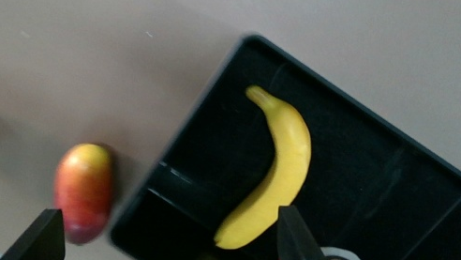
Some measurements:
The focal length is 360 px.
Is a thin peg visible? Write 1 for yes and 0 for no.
0
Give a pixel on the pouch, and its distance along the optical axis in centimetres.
The camera can't see the pouch from here.
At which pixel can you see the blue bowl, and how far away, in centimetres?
I'd need a view that shows the blue bowl, and this one doesn't.
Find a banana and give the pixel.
(272, 173)
